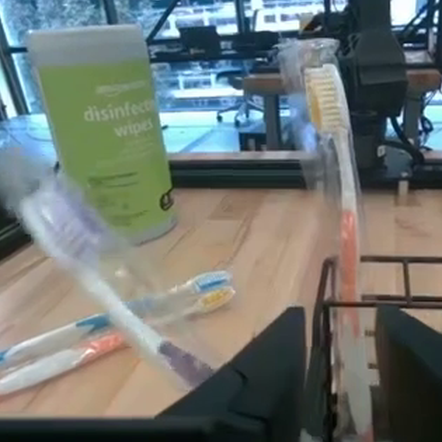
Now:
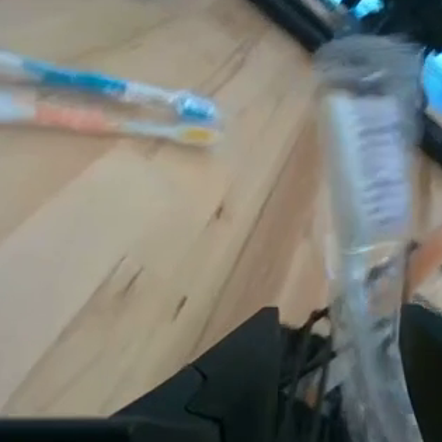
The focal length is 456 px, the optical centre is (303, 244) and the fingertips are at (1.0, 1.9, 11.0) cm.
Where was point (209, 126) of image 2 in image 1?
[222, 287]
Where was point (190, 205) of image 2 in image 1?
[224, 349]
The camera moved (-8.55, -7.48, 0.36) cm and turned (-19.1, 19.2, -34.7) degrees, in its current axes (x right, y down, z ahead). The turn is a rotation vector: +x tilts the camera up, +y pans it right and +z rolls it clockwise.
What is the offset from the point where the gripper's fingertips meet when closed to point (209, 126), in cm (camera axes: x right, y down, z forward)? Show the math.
Same point in image 1: (222, 287)
Lens distortion: small
Corrected for the turn = (222, 287) rotated by (19.1, -19.2, 34.7) degrees = (86, 20)
Parallax in x = 86 - 209 = -123 px
Pixels from centre = 86 - 303 = -217 px
Depth = (focal length × move right - pixels from centre × move ahead) / parallax = (456 × (-8.55) - (-217) × 0.36) / (-123) = (-3898.8 - (-78.12)) / (-123) = -3820.68 / (-123) = 31.1 cm
Right of the camera = (x - centre x) × depth / focal length = (209 - 303) × 31.1 / 456 = -6.4 cm
Down from the camera = (y - centre y) × depth / focal length = (126 - 244) × 31.1 / 456 = -8.0 cm
From the fingertips = (right, down, depth) - fingertips = (-6.4, -8.0, 31.1) - (1.0, 1.9, 11.0) = (-7.4, -9.9, 20.1) cm
Between the fingers? no
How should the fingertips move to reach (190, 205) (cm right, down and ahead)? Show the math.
Same point in image 1: (224, 349)
Lens distortion: small
Corrected for the turn = (224, 349) rotated by (19.1, -19.2, 34.7) degrees = (52, 84)
Parallax in x = 52 - 190 = -138 px
Pixels from centre = 52 - 303 = -251 px
Depth = (focal length × move right - pixels from centre × move ahead) / parallax = (456 × (-8.55) - (-251) × 0.36) / (-138) = (-3898.8 - (-90.36)) / (-138) = -3808.44 / (-138) = 27.6 cm
Right of the camera = (x - centre x) × depth / focal length = (190 - 303) × 27.6 / 456 = -6.8 cm
Down from the camera = (y - centre y) × depth / focal length = (205 - 244) × 27.6 / 456 = -2.4 cm
From the fingertips = (right, down, depth) - fingertips = (-6.8, -2.4, 27.6) - (1.0, 1.9, 11.0) = (-7.8, -4.3, 16.6) cm
Between the fingers? no
